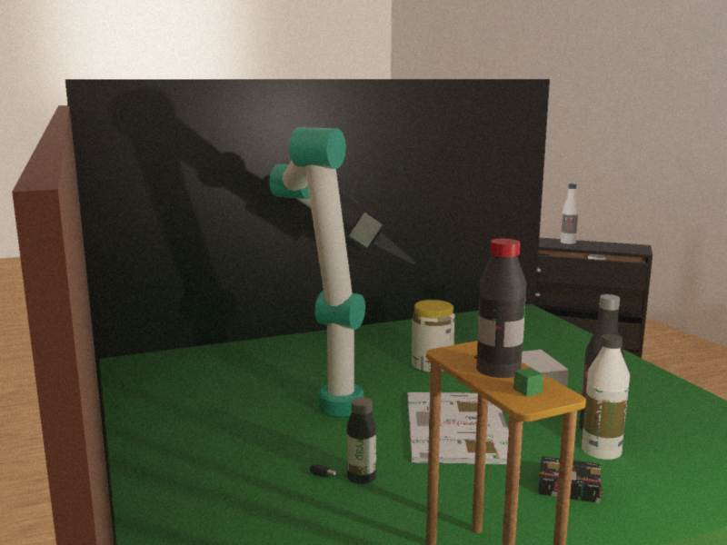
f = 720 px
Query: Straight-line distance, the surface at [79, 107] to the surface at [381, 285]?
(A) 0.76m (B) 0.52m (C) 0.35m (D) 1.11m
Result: A
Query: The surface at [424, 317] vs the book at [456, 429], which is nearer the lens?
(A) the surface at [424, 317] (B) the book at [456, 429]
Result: B
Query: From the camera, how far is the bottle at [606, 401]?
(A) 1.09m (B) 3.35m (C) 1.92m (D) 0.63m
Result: A
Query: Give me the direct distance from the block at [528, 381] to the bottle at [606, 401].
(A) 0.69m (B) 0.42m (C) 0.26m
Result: B
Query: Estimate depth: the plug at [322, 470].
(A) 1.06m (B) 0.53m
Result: A
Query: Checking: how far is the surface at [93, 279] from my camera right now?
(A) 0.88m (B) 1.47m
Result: B
